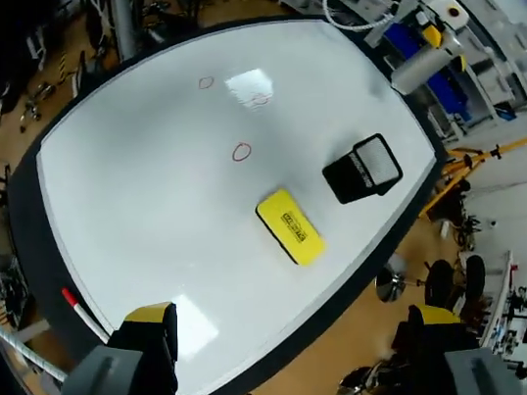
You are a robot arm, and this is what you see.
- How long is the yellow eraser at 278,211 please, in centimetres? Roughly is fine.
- around 11 cm
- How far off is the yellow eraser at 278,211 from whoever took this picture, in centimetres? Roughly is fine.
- around 28 cm
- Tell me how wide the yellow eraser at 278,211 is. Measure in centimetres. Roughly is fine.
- around 5 cm
